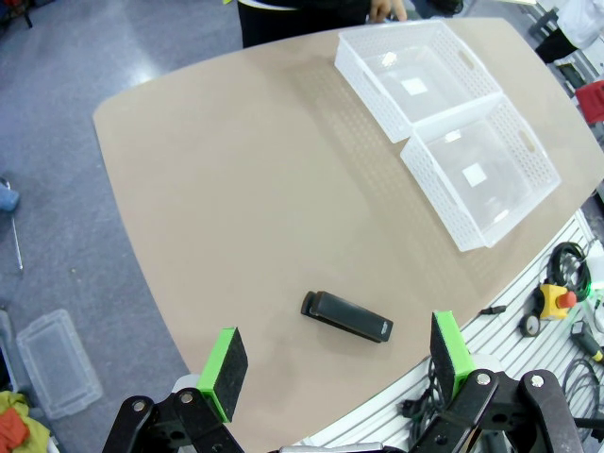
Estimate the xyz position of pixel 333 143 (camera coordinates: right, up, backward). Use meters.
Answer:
(0.049, 0.141, -0.535)

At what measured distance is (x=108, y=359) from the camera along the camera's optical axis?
1164 mm

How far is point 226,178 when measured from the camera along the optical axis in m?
0.482

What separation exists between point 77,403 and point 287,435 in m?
1.210

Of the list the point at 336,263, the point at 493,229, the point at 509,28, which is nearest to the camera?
the point at 336,263

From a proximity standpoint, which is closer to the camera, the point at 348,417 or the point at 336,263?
the point at 336,263

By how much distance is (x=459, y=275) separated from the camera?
511mm

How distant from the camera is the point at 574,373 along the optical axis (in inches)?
25.59

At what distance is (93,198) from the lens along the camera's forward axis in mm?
1347

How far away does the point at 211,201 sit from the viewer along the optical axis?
468 mm

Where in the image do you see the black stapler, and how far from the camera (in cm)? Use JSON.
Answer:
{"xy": [346, 318], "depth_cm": 41.1}

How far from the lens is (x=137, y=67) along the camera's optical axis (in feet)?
5.161

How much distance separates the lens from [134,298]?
4.141ft

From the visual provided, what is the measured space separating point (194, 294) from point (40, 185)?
147.3 cm

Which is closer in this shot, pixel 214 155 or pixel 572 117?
pixel 214 155

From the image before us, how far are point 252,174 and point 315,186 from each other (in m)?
0.095

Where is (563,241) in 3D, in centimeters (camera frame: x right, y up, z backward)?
(72.5, -2.5, -75.9)

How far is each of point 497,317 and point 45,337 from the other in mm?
1608
